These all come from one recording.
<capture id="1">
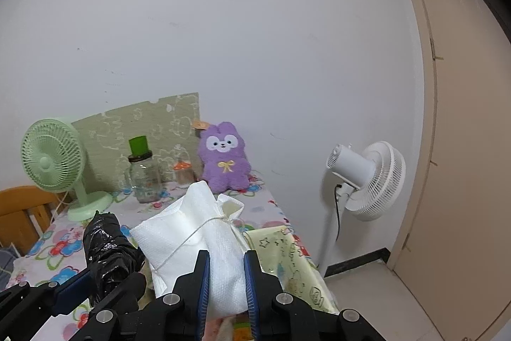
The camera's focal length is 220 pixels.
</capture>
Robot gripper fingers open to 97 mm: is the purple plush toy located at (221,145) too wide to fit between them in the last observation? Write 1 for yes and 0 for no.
1
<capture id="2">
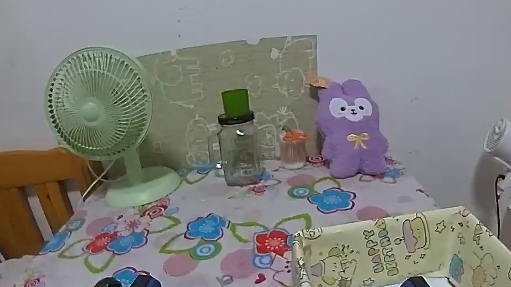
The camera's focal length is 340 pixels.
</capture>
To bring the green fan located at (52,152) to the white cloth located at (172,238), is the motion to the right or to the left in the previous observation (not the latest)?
right
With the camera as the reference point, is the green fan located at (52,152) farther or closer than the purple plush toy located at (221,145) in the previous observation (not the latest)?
closer
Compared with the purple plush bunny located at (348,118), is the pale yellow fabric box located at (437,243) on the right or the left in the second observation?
right
